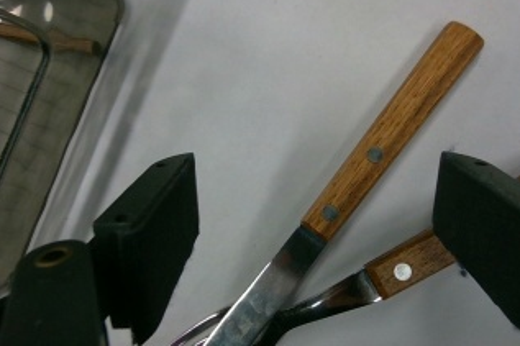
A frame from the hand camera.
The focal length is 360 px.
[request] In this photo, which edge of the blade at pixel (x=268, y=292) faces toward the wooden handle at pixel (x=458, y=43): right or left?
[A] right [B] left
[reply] A
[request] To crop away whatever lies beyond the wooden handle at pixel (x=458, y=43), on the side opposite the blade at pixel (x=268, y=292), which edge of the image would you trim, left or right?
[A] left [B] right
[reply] B
